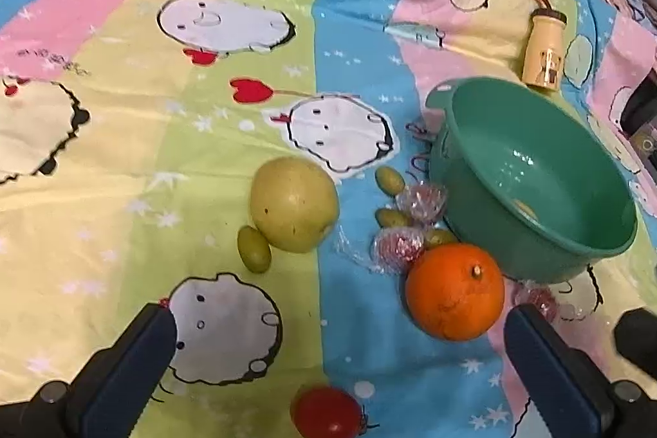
Quick one: is the yellow-green pear under 7 cm wide? True or false?
True
Identify the one closer to the camera: the green bowl or the red tomato.
The red tomato
farther from camera: the small yellow bottle or the yellow-green pear?
The small yellow bottle
